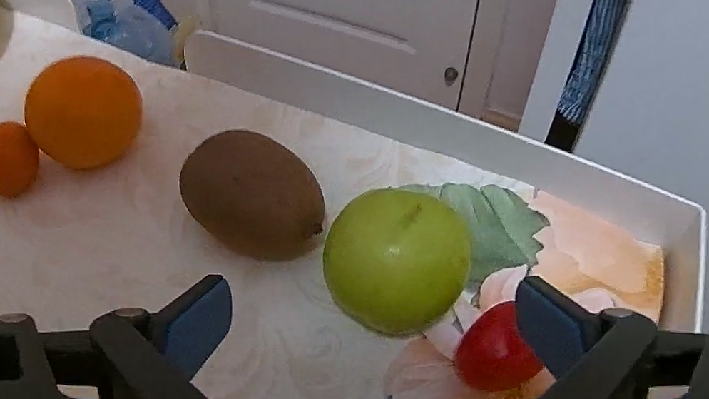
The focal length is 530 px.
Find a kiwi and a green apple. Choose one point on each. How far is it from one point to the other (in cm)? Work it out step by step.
Kiwi: at (252, 205), depth ≈ 19.9 cm
Green apple: at (396, 260), depth ≈ 17.0 cm
Offset in the image plane ≈ 5.5 cm
Depth offset = 19.9 - 17.0 = 2.9 cm
Total distance = sqrt(offset in the image plane^2 + depth offset^2) = sqrt(5.5^2 + 2.9^2) = 6.2 cm
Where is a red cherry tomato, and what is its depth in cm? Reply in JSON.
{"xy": [498, 347], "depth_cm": 17.0}
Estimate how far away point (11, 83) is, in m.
0.287
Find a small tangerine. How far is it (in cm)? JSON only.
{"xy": [8, 158], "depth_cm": 21.2}
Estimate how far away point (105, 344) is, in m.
0.076
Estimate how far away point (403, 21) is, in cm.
124.6
